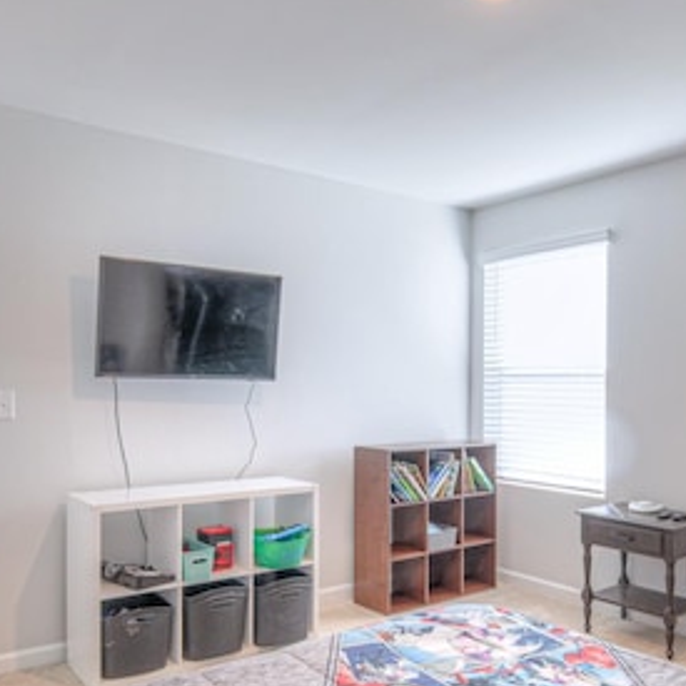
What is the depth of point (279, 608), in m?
3.574
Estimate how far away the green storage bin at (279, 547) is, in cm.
360.0
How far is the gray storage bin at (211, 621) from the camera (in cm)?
335.7
